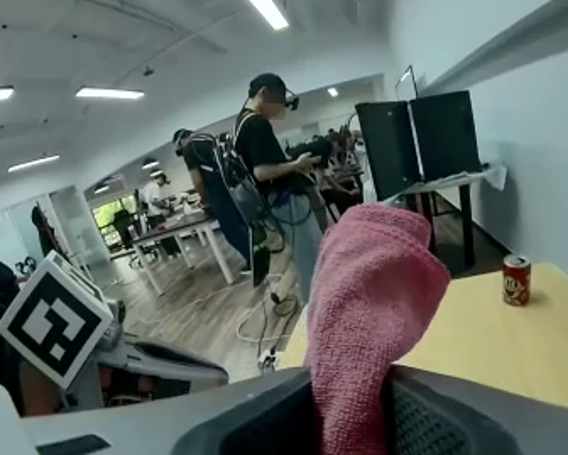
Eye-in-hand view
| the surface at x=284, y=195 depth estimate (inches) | 54.9 |
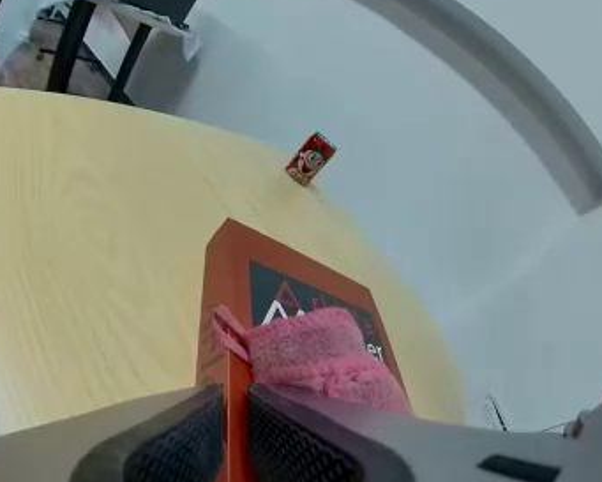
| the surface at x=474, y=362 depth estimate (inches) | 39.9 |
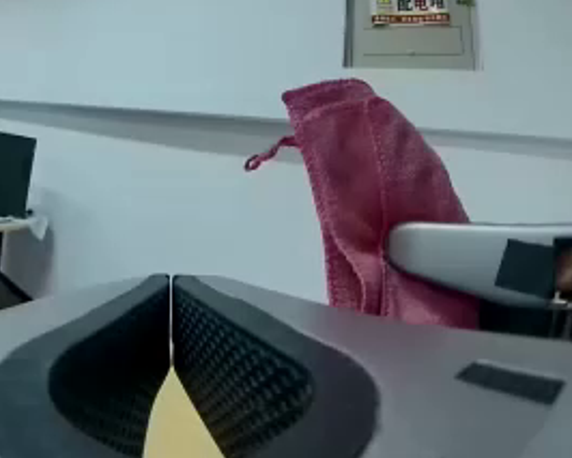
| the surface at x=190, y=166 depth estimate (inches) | 58.5 |
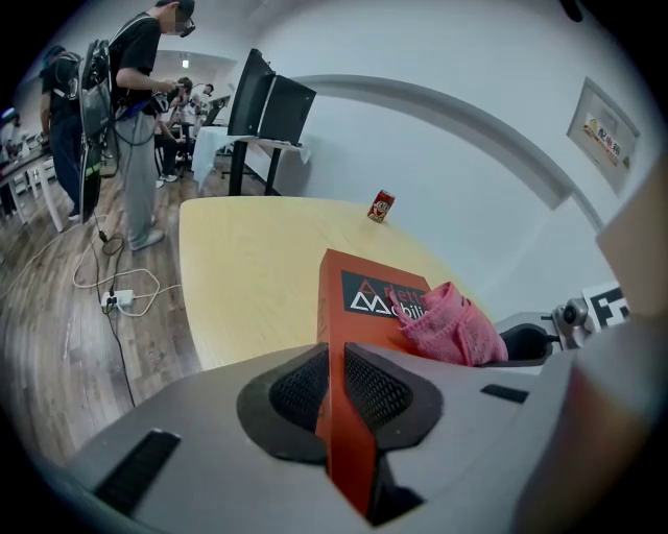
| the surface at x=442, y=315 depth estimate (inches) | 4.2 |
